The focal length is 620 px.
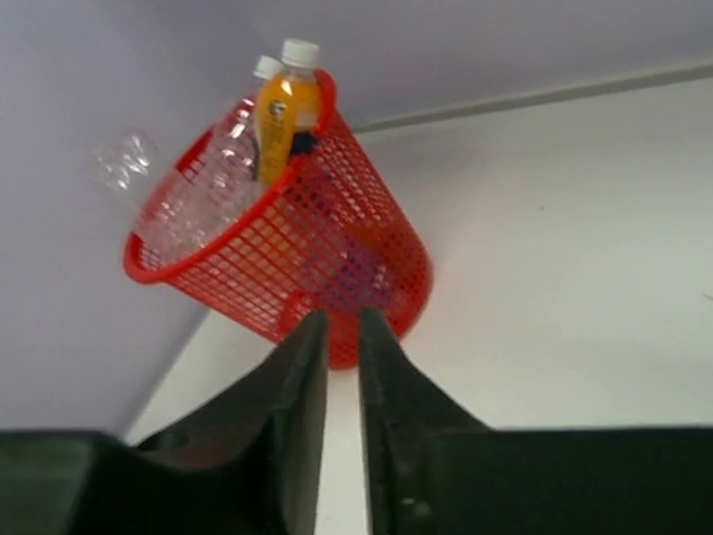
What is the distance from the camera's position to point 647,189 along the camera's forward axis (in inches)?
21.07

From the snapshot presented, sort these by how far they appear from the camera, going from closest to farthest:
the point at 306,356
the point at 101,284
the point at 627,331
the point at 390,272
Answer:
the point at 306,356, the point at 627,331, the point at 390,272, the point at 101,284

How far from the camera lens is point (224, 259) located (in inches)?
19.08

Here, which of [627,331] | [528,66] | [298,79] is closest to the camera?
[627,331]

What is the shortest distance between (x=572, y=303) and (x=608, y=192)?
124 millimetres

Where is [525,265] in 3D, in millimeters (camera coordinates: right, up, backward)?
(155, 2, -566)

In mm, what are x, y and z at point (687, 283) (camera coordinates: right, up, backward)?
(246, -12, -455)

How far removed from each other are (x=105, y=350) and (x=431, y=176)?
1.568 ft

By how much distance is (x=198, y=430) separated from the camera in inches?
3.16

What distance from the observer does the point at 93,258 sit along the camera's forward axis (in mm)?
797

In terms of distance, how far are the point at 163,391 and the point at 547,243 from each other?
1.749 feet

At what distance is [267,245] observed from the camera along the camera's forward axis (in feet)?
1.622

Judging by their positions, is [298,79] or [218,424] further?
[298,79]

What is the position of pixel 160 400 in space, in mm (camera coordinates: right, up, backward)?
(-254, -172, -814)

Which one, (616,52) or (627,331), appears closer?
(627,331)

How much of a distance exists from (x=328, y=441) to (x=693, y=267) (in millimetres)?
343

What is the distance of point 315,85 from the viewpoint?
510 millimetres

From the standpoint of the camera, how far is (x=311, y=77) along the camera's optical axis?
20.09 inches

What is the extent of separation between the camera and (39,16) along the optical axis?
0.731 metres

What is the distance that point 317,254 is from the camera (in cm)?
52.8

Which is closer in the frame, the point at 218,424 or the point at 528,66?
the point at 218,424

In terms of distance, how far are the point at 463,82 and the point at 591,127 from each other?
0.711 feet

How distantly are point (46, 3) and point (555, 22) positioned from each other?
598 millimetres
